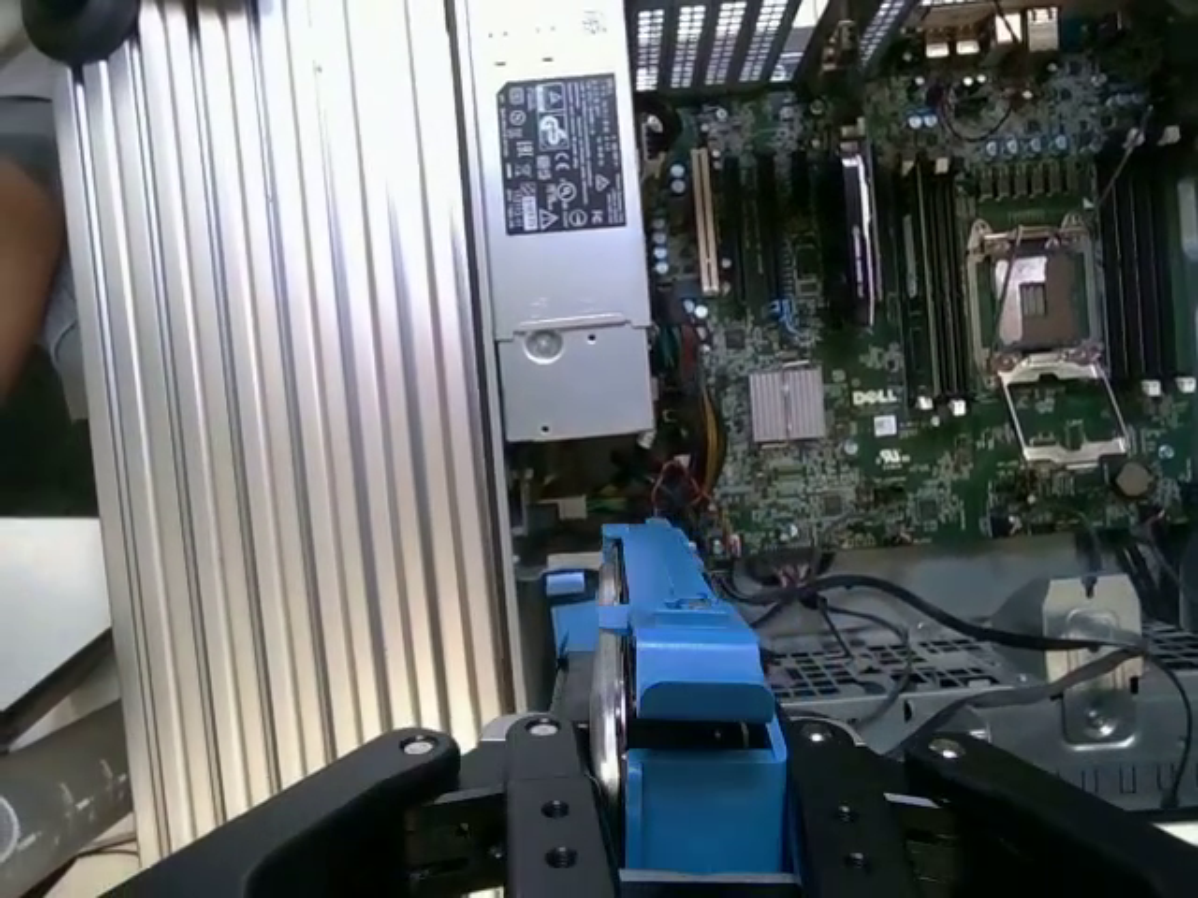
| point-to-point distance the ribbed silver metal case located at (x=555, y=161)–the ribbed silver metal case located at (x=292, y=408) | 11.0 in |
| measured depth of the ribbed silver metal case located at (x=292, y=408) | 19.6 in |
